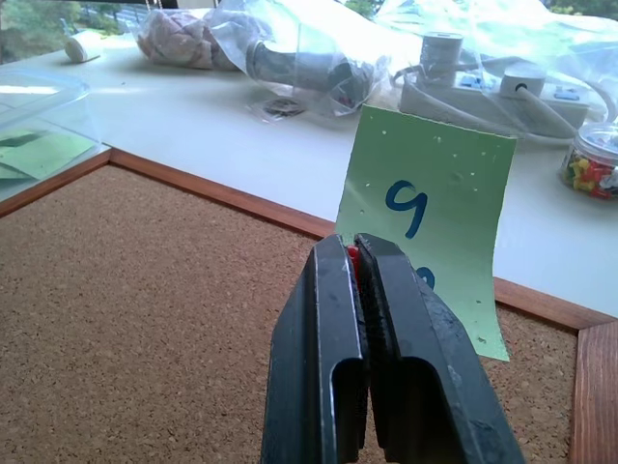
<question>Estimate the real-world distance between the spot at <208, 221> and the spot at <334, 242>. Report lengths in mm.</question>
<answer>192 millimetres.</answer>
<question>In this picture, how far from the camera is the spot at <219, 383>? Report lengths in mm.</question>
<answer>170 millimetres.</answer>
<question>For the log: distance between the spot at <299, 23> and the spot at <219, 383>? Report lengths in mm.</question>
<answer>429 millimetres.</answer>
